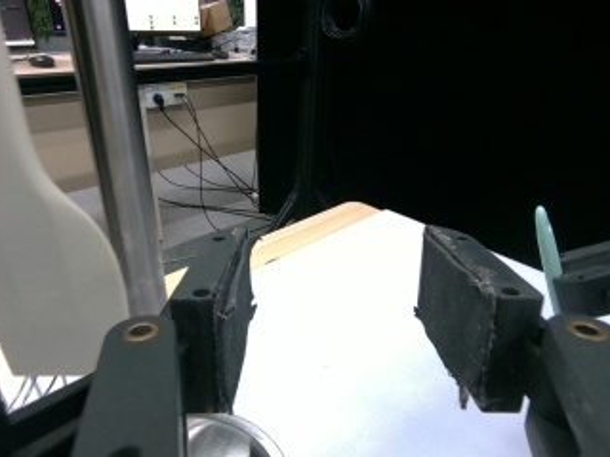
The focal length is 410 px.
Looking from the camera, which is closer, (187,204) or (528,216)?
(528,216)

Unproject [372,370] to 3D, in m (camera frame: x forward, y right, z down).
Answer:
(0.373, 0.061, 0.128)

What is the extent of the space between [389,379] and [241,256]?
12.38 inches

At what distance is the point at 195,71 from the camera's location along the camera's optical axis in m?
1.10

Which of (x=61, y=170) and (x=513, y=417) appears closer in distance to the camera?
(x=513, y=417)

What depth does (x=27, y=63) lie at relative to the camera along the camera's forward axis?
4.355 feet

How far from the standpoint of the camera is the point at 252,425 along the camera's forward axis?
31.4 centimetres

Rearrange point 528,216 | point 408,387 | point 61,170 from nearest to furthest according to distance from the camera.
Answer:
1. point 408,387
2. point 528,216
3. point 61,170

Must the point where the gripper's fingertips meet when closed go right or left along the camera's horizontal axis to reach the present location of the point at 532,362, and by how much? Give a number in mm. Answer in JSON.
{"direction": "right", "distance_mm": 29}

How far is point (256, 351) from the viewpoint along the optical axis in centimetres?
38.6

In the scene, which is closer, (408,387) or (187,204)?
(408,387)

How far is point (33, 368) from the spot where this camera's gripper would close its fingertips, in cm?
9.7

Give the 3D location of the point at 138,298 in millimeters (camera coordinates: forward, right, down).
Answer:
(170, -69, 29)

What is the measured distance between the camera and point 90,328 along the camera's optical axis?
0.12 metres

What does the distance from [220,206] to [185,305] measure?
201.0 cm

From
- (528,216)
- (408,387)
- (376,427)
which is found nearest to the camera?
(376,427)

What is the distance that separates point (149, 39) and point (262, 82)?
64.3 cm

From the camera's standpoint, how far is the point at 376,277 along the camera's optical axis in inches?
20.11

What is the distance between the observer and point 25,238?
10.3 centimetres

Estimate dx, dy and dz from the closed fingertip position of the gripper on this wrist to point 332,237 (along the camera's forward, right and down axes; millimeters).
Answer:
(482, 30, 6)

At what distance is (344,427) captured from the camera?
12.58 inches

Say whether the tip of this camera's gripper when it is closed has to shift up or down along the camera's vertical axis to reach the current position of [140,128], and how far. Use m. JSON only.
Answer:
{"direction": "up", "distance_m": 0.043}

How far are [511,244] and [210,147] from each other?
119.0 centimetres

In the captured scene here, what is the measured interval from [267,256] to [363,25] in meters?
0.93

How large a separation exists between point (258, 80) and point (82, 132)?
0.61 m

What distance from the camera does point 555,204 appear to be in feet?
3.50

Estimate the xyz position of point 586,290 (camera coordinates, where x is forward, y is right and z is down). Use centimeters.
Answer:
(19.4, 13.2, 2.9)
